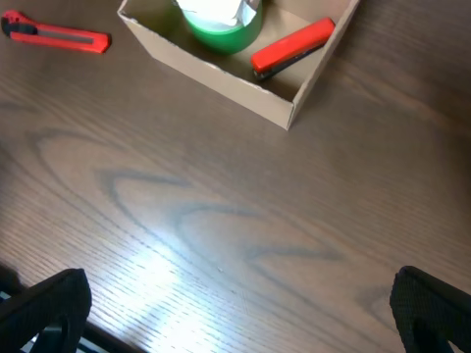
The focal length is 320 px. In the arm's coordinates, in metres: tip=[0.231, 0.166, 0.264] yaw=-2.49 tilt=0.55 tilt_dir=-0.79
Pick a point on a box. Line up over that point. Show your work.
Box: at (273, 97)
Where the gripper would land: (258, 232)
Gap right in the image ≈ 0.016 m
Gap up in the image ≈ 0.123 m
Image right, in the arm's axes = (cos(yaw), sin(yaw)) = (cos(-2.49), sin(-2.49)) = (-0.795, -0.606)
Image up, in the arm's axes = (-sin(yaw), cos(yaw)) = (0.606, -0.795)
Move = gap right · image right + gap up · image up = 0.016 · (-0.795, -0.606) + 0.123 · (0.606, -0.795) = (0.062, -0.107) m
Target = tip + move = (0.231, 0.166) + (0.062, -0.107) = (0.293, 0.059) m
Distance to move = √(0.062² + (-0.107)²) = 0.124 m
Lined up before moving (within 0.02 m)? 0.124 ≥ 0.02, so no
